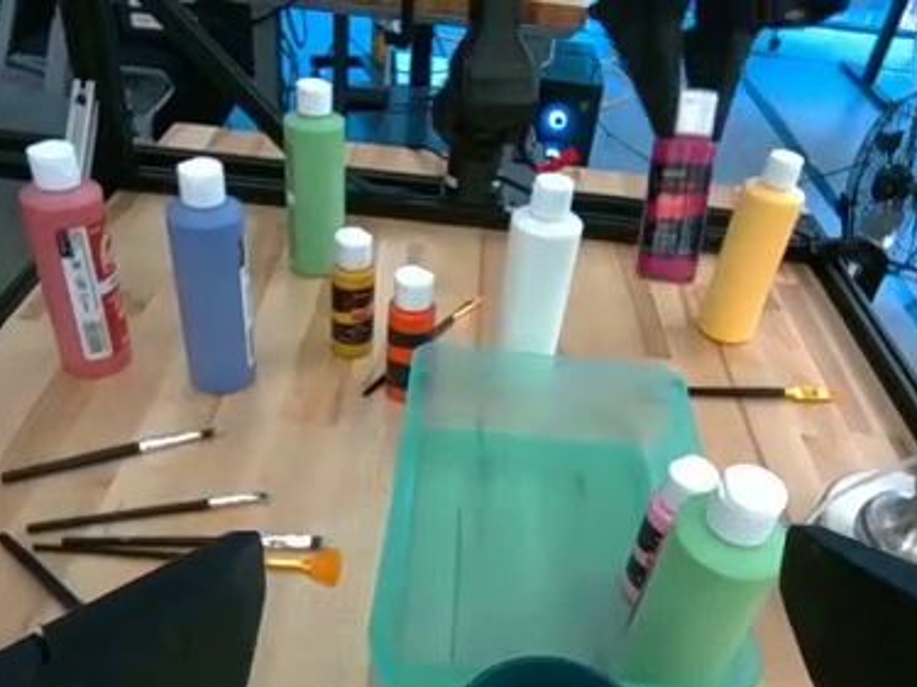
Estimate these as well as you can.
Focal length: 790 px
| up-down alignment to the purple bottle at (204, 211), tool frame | up by 1.3 centimeters |
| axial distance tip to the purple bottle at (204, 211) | 41.3 centimeters |
